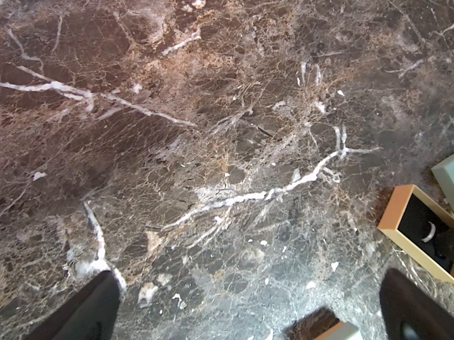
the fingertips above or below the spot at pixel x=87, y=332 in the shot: Above.
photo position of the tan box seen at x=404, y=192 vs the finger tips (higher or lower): Higher.
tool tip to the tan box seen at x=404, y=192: 229 millimeters.
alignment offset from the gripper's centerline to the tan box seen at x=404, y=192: 155 millimeters right, 82 millimeters down.
